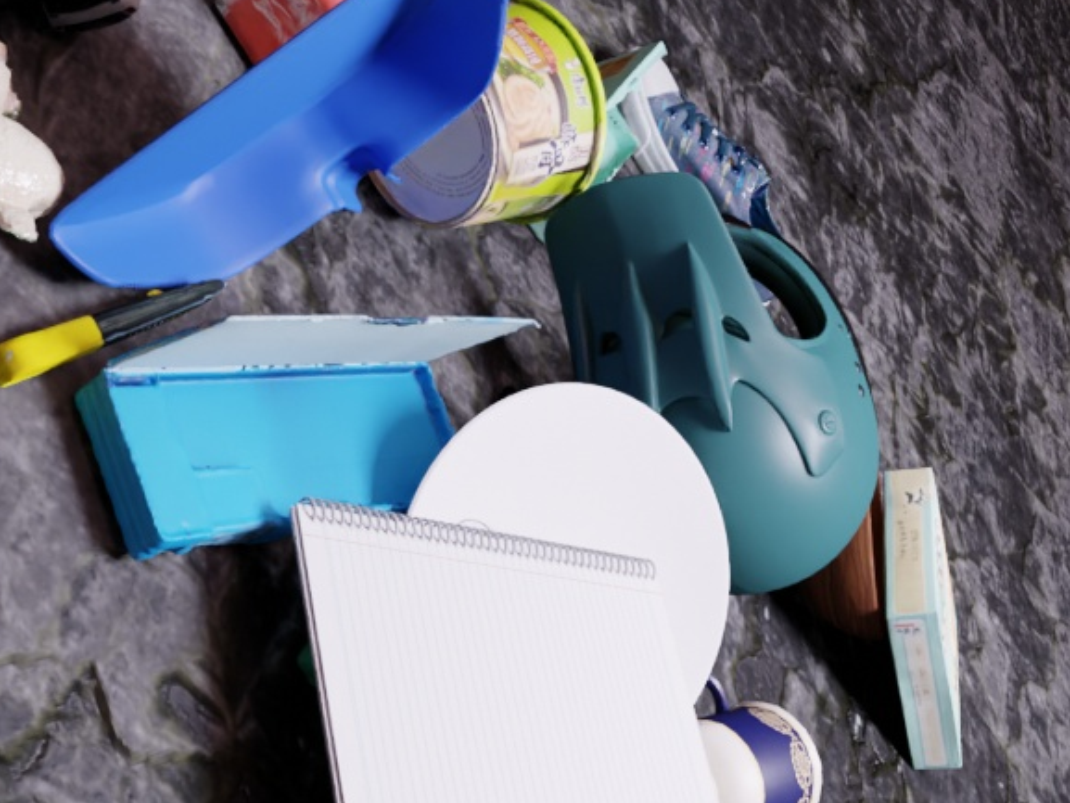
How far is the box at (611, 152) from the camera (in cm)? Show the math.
Opposite edges: (630, 54), (540, 241)
Actual size ≈ 15.0 cm
Size in the image = √((630 − 540)² + (241 − 54)²) = 208 px
Focal length ≈ 1700 px
Distance from the camera = focal length × actual size / size in the image = 1700 × 15.0 / 208 = 122.6 cm
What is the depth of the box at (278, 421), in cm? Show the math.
Opposite edges: (79, 419), (536, 325)
Actual size ≈ 23.6 cm
Size in the image = √((536 − 79)² + (419 − 325)²) = 467 px
Distance from the camera = focal length × actual size / size in the image = 1700 × 23.6 / 467 = 85.9 cm
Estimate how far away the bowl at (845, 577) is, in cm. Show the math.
Opposite edges: (874, 487), (879, 639)
Actual size ≈ 11.3 cm
Size in the image = √((879 − 874)² + (639 − 487)²) = 152 px
Distance from the camera = focal length × actual size / size in the image = 1700 × 11.3 / 152 = 126.4 cm
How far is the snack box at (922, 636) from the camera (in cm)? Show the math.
Opposite edges: (899, 468), (943, 769)
Actual size ≈ 23.1 cm
Size in the image = √((943 − 899)² + (769 − 468)²) = 304 px
Distance from the camera = focal length × actual size / size in the image = 1700 × 23.1 / 304 = 129.2 cm
